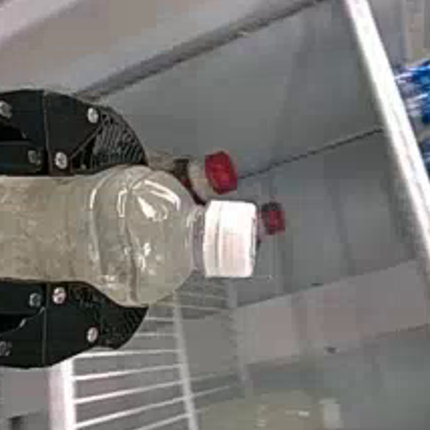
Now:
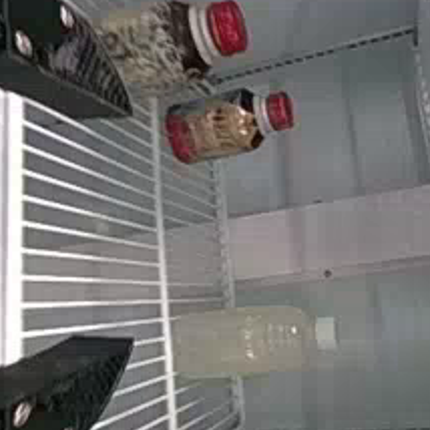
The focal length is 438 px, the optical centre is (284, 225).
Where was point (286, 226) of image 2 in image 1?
[290, 309]
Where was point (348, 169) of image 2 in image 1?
[340, 253]
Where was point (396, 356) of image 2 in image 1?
[404, 423]
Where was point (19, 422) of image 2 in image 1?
out of view
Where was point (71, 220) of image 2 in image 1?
hidden
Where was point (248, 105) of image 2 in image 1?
hidden
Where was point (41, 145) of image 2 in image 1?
hidden
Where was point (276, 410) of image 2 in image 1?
out of view
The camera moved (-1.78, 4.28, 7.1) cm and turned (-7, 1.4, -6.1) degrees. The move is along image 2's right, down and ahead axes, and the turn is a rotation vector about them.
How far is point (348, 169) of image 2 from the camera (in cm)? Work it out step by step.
In image 1: (340, 253)
Lens distortion: small
With the camera's turn undone = (340, 253) rotated by (7, -1.4, 6.1) degrees = (329, 205)
Disparity in y = 205 − 169 = 36 px
Pixels from centre = 205 − 225 = -20 px
Depth = (focal length × move down − pixels from centre × move ahead) / disparity = (438 × 4.28 − (-20) × 7.1) / 36 = (1874.64 − (-142)) / 36 = 2016.64 / 36 = 56.0 cm
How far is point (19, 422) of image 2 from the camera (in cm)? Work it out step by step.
In image 1: out of view, so can't triangulate
Estimated depth ≈ 11.4 cm
